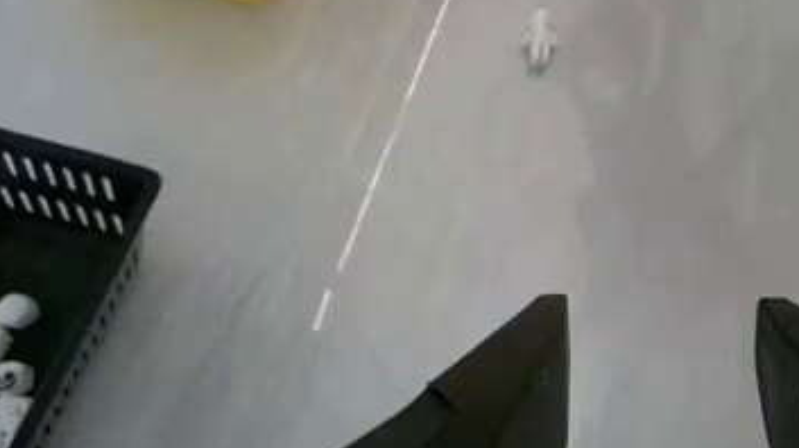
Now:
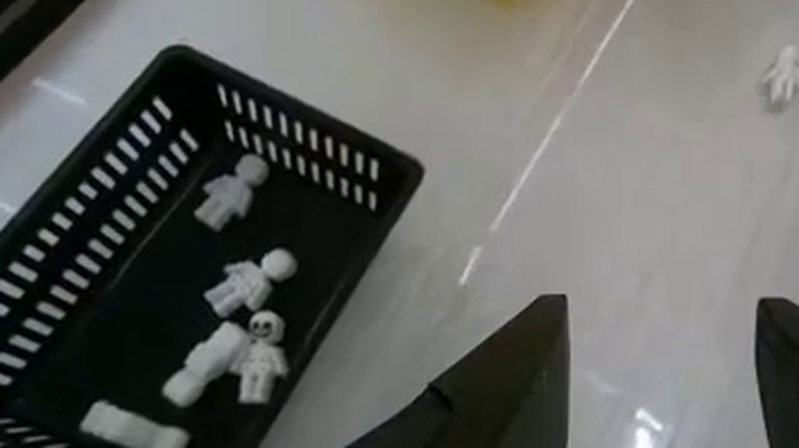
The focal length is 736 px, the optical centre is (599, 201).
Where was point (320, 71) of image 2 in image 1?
[38, 102]
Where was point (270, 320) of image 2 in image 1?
[12, 370]
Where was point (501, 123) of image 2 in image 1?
[256, 125]
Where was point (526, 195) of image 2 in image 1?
[294, 193]
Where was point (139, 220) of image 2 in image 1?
out of view
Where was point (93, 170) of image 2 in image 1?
out of view
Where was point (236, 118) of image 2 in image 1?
out of view
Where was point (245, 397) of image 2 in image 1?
out of view
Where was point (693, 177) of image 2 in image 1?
[465, 147]
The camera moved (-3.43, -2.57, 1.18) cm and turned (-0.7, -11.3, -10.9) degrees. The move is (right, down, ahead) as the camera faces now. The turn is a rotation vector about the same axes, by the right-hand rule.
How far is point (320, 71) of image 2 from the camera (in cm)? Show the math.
Match in image 1: (38, 102)
Lens distortion: too large to triangulate
Estimated depth ~ 35.2 cm
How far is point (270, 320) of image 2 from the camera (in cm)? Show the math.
Match in image 1: (12, 370)
Lens distortion: too large to triangulate
Estimated depth ~ 29.0 cm
